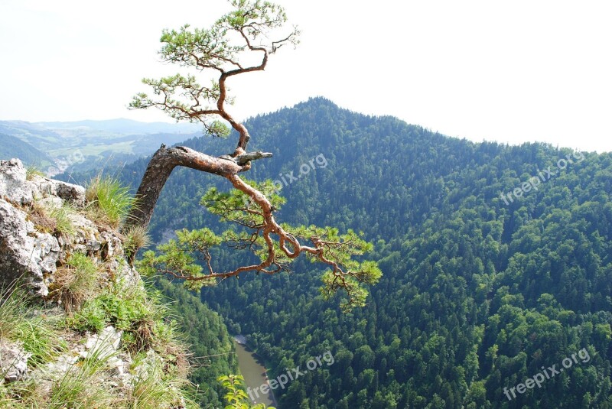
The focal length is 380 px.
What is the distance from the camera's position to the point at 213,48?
22.5ft

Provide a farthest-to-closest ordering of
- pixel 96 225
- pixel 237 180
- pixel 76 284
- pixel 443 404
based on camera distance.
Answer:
pixel 443 404 → pixel 237 180 → pixel 96 225 → pixel 76 284

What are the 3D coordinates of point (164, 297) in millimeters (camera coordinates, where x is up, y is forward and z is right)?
(-1270, 5262, -1947)

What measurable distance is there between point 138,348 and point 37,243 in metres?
1.50

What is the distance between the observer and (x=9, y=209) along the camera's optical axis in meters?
3.66

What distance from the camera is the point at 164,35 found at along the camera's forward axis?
649cm

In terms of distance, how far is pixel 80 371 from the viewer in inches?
120

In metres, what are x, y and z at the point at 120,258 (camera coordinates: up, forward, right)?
(-0.70, 5.04, -2.44)

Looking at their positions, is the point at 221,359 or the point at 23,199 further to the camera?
the point at 221,359

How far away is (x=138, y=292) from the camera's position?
4.77m

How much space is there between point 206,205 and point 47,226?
3558 millimetres

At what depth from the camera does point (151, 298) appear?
4844 mm

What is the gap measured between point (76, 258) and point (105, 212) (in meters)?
1.24

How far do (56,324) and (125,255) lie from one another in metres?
1.78

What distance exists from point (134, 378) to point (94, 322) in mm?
768

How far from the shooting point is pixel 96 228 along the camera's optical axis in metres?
4.88

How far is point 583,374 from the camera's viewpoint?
2960 inches

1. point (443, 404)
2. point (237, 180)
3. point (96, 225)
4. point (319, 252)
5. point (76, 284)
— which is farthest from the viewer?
point (443, 404)

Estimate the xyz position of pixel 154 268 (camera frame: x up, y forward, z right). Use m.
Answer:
(-1.22, 7.31, -2.88)

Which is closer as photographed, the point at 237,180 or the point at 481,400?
the point at 237,180

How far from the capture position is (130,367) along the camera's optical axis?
12.4 feet

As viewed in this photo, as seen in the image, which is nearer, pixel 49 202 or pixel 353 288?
pixel 49 202

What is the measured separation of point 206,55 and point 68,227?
4.06 meters
